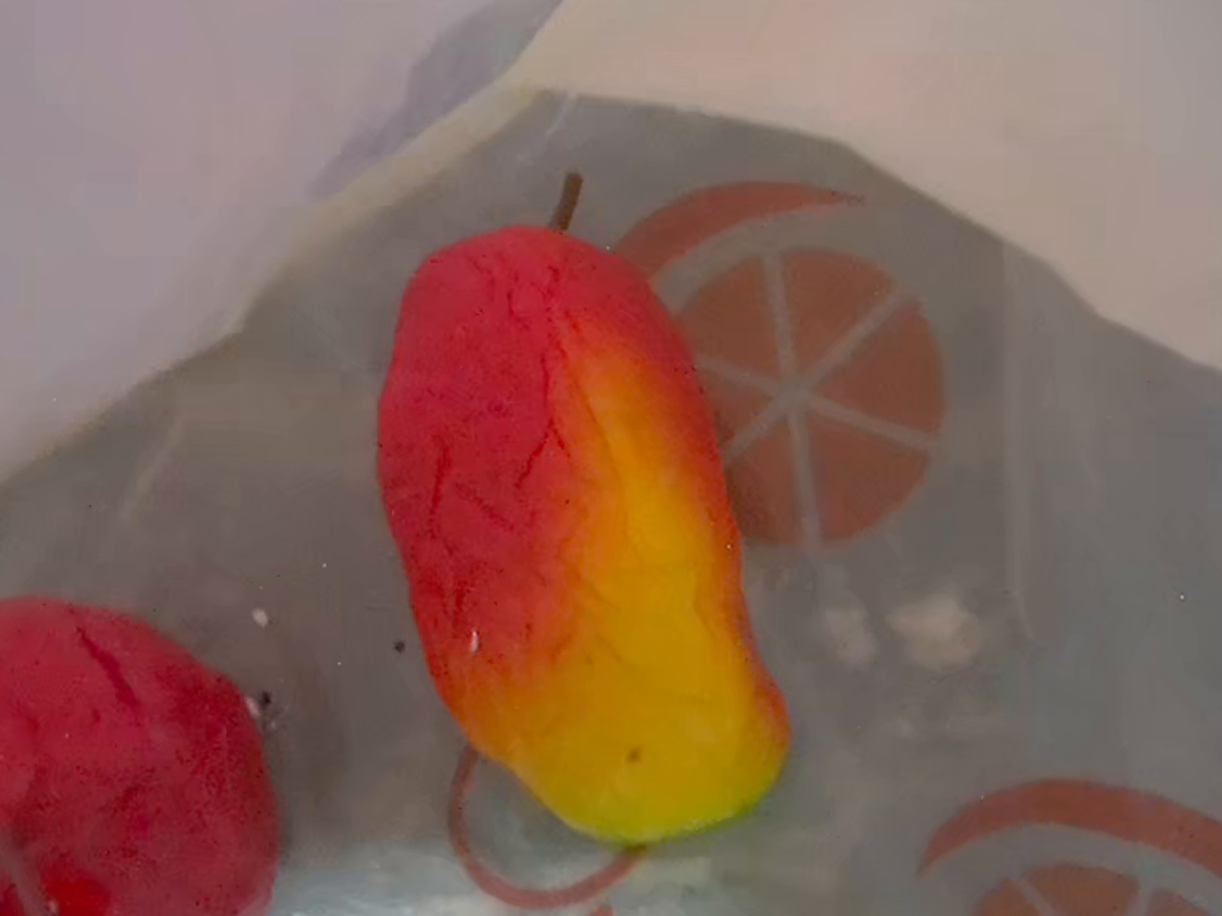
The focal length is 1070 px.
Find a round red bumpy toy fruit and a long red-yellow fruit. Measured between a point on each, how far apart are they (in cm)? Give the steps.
Round red bumpy toy fruit: pixel (7, 849), depth ~ 13.4 cm
Long red-yellow fruit: pixel (572, 555), depth ~ 13.7 cm
Gap in the image plane ~ 7.9 cm
Depth gap = 13.7 - 13.4 = 0.3 cm
Distance = sqrt(gap in the image plane**2 + depth gap**2) = sqrt(7.9**2 + 0.3**2) = 7.9 cm
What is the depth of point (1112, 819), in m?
0.150
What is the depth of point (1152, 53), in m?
0.179
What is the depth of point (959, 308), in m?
0.173
